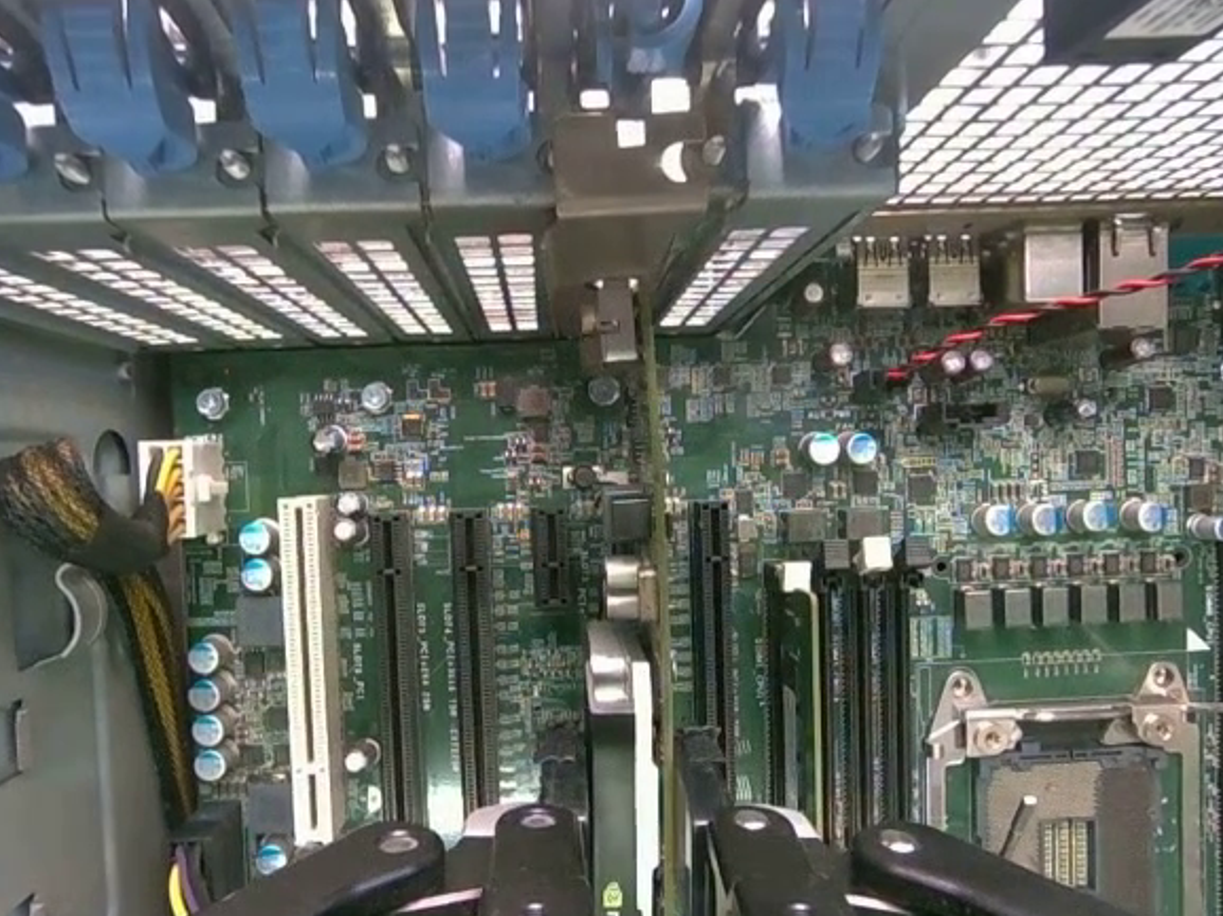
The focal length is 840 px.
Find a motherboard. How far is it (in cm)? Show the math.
Position in the image: (944, 582)
Endpoints: (227, 538), (1217, 610)
Apparent size = sqrt((1217 - 227)^2 + (610 - 538)^2) = 993 px
Real size ≈ 26.5 cm
Distance from the camera = focal length * real size / apparent size = 840 * 26.5 / 993 = 22.4 cm
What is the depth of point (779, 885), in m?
0.090
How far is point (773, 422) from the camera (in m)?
0.219
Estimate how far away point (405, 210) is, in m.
0.108
